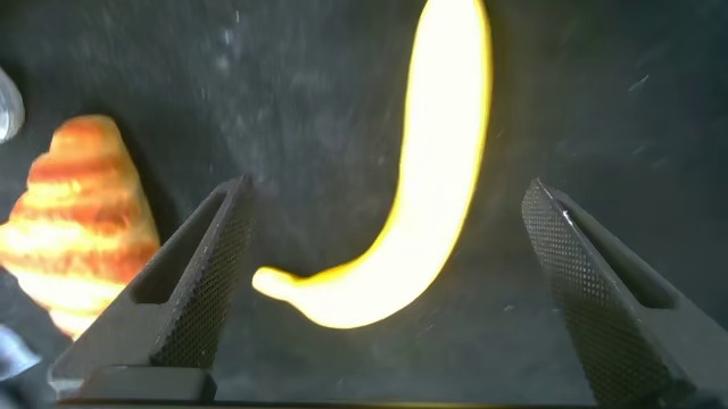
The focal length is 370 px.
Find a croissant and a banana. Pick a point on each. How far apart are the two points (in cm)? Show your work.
Croissant: at (80, 238), depth ≈ 18.7 cm
Banana: at (362, 290), depth ≈ 19.4 cm
Offset across the image ≈ 14.7 cm
Depth offset = 19.4 − 18.7 = 0.7 cm
Total distance = √(offset across the image² + depth offset²) = √(14.7² + 0.7²) = 14.7 cm
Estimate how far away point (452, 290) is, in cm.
21.1
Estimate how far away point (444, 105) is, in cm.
15.4
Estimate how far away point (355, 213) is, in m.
0.201
